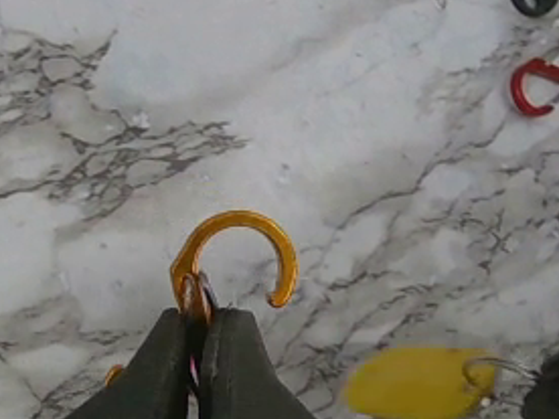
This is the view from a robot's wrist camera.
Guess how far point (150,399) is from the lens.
Point (150,399) sits about 9.6 centimetres away.
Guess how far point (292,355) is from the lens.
Point (292,355) sits about 27.7 centimetres away.
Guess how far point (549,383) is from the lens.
Point (549,383) sits about 15.3 centimetres away.
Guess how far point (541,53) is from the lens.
Point (541,53) sits about 33.3 centimetres away.
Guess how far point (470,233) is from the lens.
Point (470,233) sits about 31.0 centimetres away.
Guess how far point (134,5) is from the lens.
Point (134,5) sits about 27.2 centimetres away.
